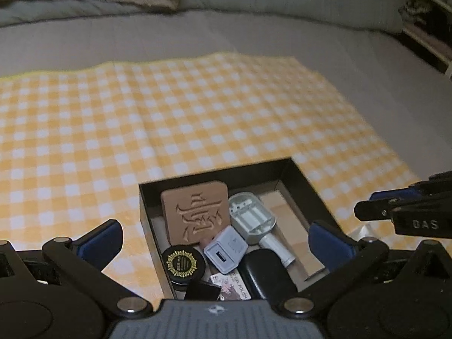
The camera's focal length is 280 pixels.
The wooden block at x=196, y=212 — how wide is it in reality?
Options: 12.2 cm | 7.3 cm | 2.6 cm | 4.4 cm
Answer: 7.3 cm
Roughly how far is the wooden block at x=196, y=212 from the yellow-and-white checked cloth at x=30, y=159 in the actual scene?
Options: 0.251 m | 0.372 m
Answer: 0.251 m
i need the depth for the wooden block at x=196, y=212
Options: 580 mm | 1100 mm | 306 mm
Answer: 306 mm
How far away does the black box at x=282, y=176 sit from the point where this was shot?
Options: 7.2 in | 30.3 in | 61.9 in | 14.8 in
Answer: 14.8 in
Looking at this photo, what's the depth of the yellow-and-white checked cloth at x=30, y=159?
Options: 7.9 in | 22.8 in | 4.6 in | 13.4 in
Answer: 13.4 in
